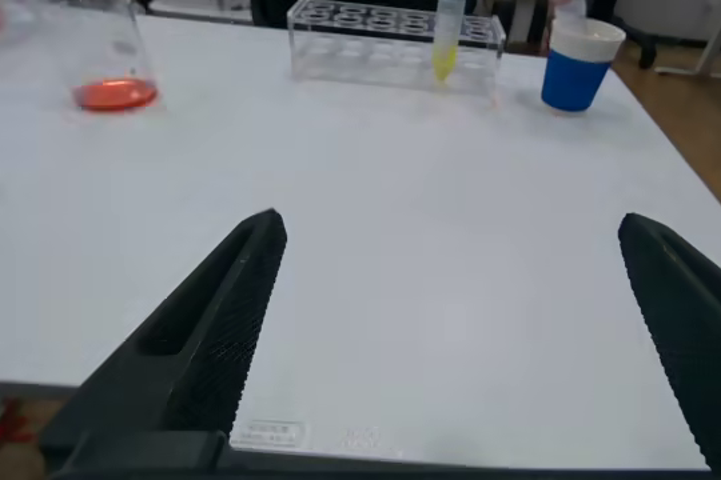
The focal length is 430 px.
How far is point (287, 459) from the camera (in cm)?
20.6
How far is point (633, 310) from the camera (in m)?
0.294
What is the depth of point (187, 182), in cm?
35.2
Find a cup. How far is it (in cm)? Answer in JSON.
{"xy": [585, 47], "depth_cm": 44.7}
